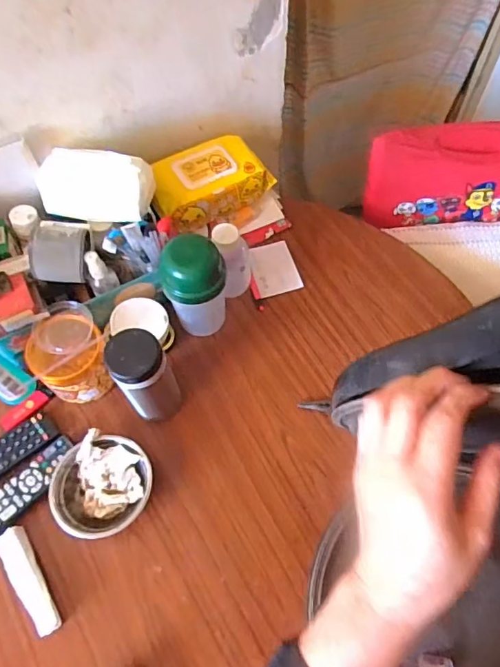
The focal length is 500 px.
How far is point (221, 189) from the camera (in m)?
0.799
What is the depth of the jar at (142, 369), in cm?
64.4
